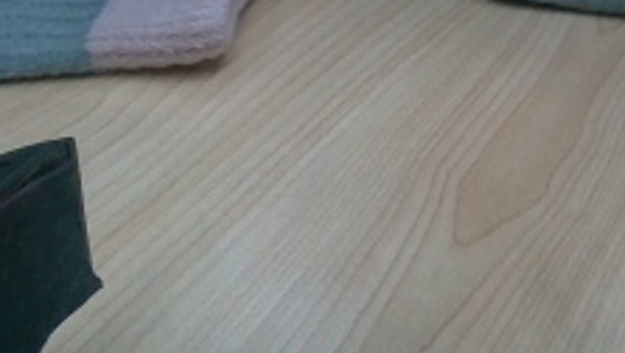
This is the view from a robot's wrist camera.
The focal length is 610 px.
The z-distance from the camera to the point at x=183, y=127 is 7.9 inches.
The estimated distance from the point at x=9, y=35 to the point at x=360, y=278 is 6.5 inches.
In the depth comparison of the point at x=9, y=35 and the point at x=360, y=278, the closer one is the point at x=360, y=278.
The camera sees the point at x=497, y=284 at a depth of 6.0 inches.
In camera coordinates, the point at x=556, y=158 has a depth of 7.2 inches.
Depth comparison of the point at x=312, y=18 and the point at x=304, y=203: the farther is the point at x=312, y=18.
